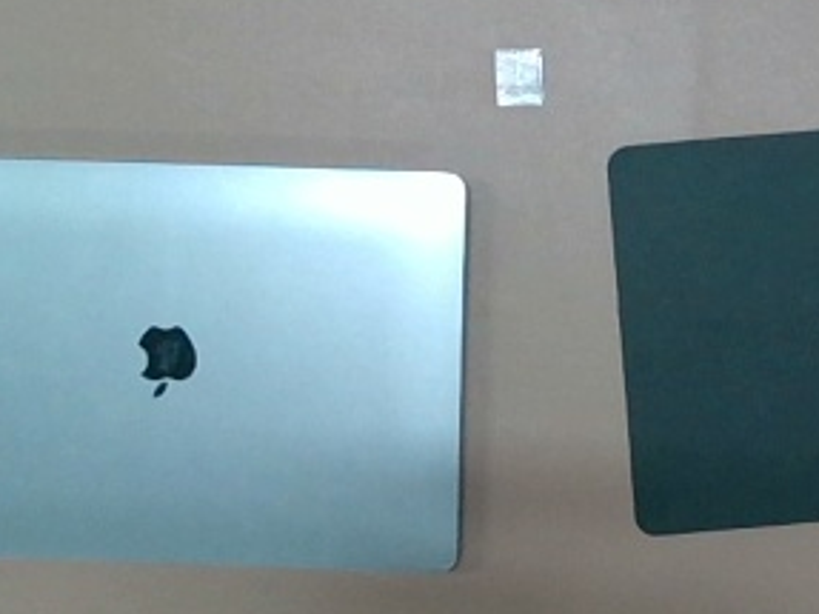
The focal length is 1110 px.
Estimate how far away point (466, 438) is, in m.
0.591
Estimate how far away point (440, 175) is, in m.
0.573
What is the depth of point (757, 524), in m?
0.593
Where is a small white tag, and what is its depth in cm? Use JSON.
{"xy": [515, 64], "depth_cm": 57.9}
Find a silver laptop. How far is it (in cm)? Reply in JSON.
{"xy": [158, 361], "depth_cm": 57.7}
